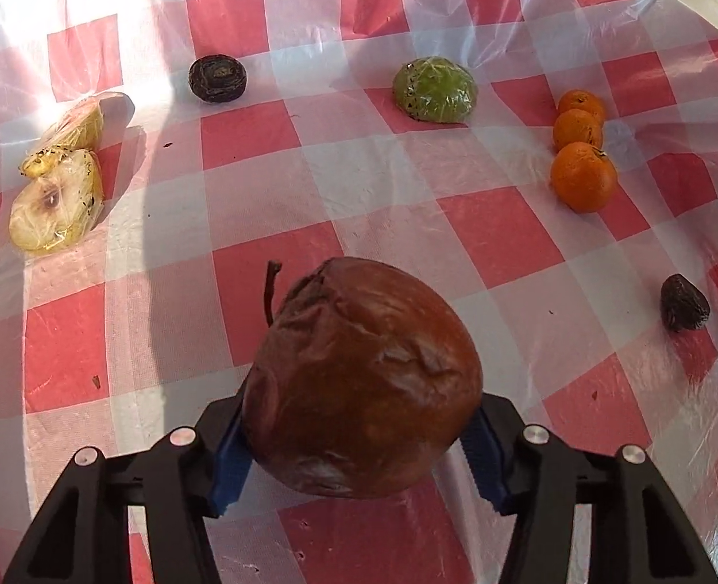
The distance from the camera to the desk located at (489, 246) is 6.5 in.
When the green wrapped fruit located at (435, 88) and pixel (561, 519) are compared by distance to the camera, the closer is pixel (561, 519).
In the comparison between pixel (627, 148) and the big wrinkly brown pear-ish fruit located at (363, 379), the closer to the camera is the big wrinkly brown pear-ish fruit located at (363, 379).
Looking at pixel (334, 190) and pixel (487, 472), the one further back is pixel (334, 190).
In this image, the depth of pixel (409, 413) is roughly 2.8 in.
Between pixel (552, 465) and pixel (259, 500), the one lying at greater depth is pixel (259, 500).
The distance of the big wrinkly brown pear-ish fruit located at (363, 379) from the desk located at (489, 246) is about 4.7 in.
